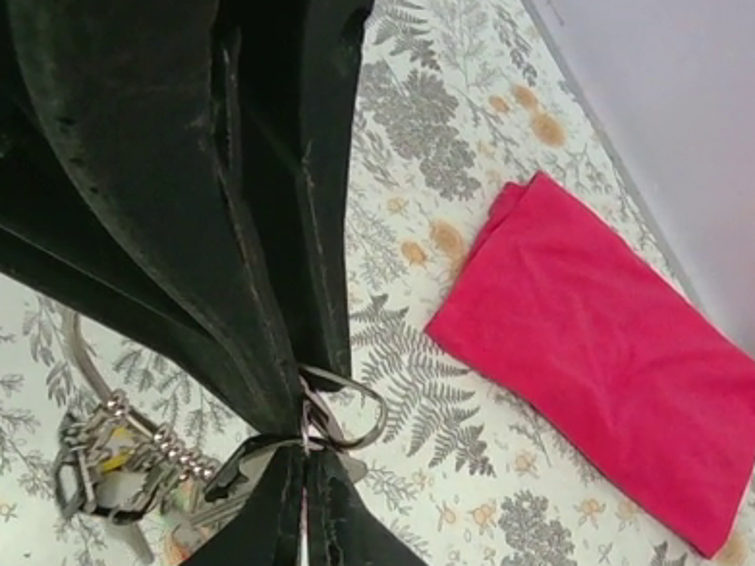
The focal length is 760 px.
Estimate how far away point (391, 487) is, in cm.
50.8
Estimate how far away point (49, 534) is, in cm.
41.7
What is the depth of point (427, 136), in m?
0.66
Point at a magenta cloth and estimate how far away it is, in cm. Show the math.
Location: (557, 311)
Edge pixels: (474, 245), (752, 467)
Apparent size = √((752 - 474)² + (467 - 245)²) = 356 px
Physical size ≈ 29.3 cm
Distance from the camera = focal length × physical size / apparent size = 760 × 29.3 / 356 = 62.6 cm
